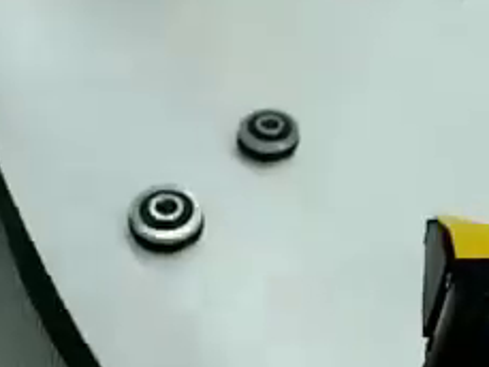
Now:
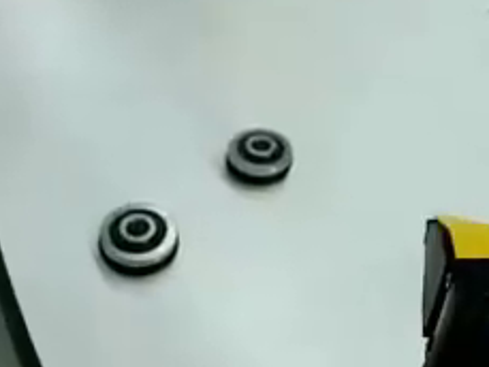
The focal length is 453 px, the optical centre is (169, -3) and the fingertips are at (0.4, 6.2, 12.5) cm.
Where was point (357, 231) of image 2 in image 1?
[365, 204]
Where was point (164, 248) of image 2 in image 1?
[190, 226]
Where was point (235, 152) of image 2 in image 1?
[246, 131]
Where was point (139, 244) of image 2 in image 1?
[168, 222]
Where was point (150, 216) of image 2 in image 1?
[177, 196]
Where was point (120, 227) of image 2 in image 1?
[149, 206]
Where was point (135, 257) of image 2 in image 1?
[164, 234]
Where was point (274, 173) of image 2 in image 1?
[282, 150]
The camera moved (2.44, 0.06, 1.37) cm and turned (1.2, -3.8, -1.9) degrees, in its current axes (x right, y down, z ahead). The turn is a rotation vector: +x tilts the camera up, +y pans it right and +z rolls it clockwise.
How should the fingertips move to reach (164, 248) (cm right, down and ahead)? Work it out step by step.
Same point in image 1: (190, 226)
Lens distortion: large, but it has little effect on this depth
With the camera's turn undone = (190, 226) rotated by (-1.2, 3.8, 1.9) degrees = (213, 240)
Disparity in x = 213 - 164 = 49 px
Pixels from centre = 213 - 169 = 44 px
Depth = (focal length * move right - pixels from centre * move ahead) / disparity = (453 * 2.44 - 44 * 1.37) / 49 = (1105.32 - 60.28) / 49 = 1045.04 / 49 = 21.3 cm
Right of the camera: about -0.3 cm
Down from the camera: about 13.3 cm
Offset = (right, down, depth) - fingertips = (-0.3, 13.3, 21.3) - (0.4, 6.2, 12.5) = (-0.7, 7.1, 8.8) cm
Between the fingers? no
